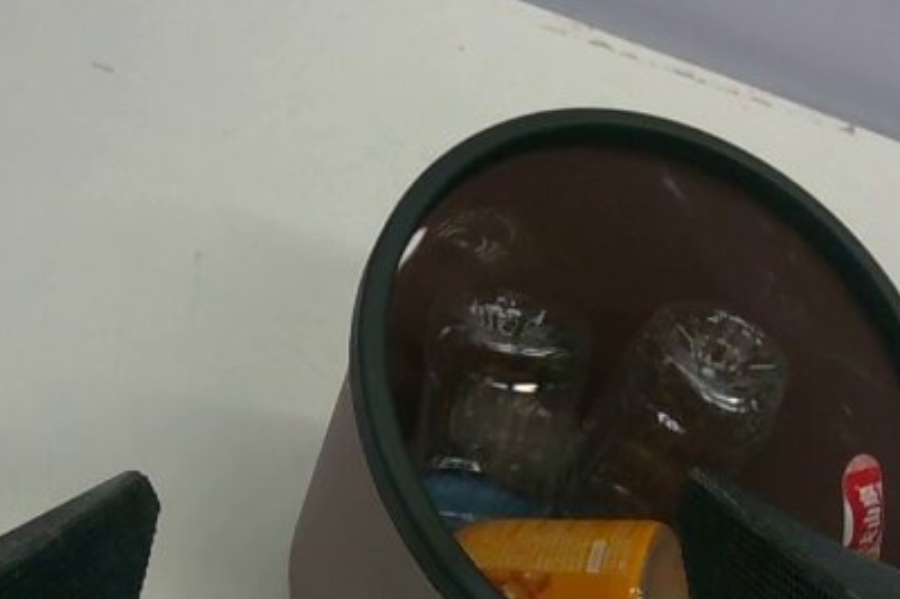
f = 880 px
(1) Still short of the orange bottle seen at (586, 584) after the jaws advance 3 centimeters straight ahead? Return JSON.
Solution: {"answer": true}
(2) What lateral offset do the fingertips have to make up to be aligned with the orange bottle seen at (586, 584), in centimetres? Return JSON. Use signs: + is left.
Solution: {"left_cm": -5}
